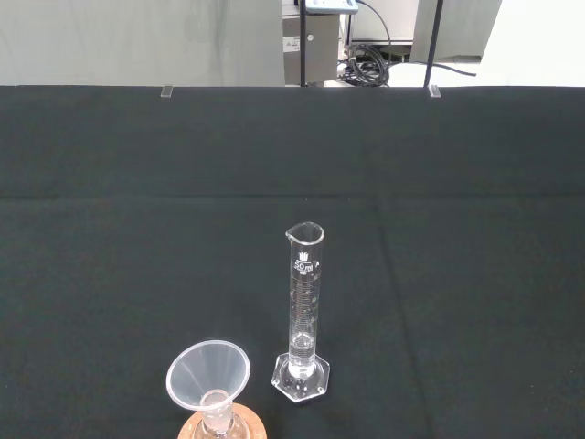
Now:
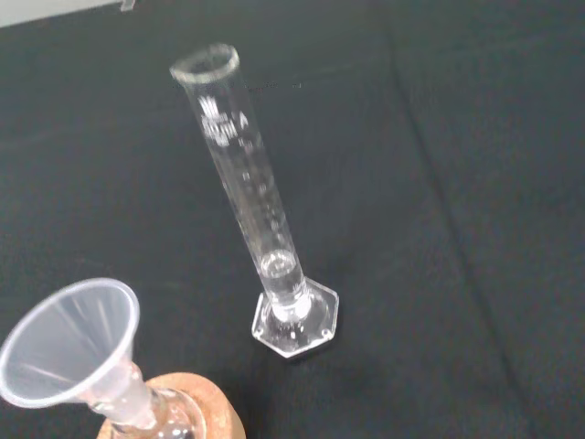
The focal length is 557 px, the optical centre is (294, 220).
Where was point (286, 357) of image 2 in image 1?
[294, 401]
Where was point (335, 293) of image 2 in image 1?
[328, 364]
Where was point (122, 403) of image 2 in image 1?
[218, 417]
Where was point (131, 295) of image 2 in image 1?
[245, 357]
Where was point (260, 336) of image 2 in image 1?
[277, 384]
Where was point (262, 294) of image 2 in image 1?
[279, 356]
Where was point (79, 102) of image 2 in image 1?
[133, 175]
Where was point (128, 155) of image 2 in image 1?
[176, 229]
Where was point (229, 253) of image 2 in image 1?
[255, 322]
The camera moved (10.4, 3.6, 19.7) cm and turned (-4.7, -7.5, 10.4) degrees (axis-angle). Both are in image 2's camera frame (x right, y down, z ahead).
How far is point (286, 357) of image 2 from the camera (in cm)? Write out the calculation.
In image 1: (294, 401)
Lens distortion: small
With the camera's turn undone = (294, 401) rotated by (4.7, 7.5, -10.4) degrees = (395, 344)
Parallax in x = 395 − 286 = 109 px
Pixels from centre = 395 − 294 = 101 px
Depth = (focal length × move right − pixels from centre × move ahead) / parallax = (557 × 10.4 − 101 × 19.7) / 109 = (5792.8 − 1989.7) / 109 = 3803.1 / 109 = 34.9 cm
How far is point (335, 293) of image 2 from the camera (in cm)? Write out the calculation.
In image 1: (328, 364)
Lens distortion: small
With the camera's turn undone = (328, 364) rotated by (4.7, 7.5, -10.4) degrees = (422, 304)
Parallax in x = 422 − 335 = 87 px
Pixels from centre = 422 − 294 = 128 px
Depth = (focal length × move right − pixels from centre × move ahead) / parallax = (557 × 10.4 − 128 × 19.7) / 87 = (5792.8 − 2521.6) / 87 = 3271.2 / 87 = 37.6 cm
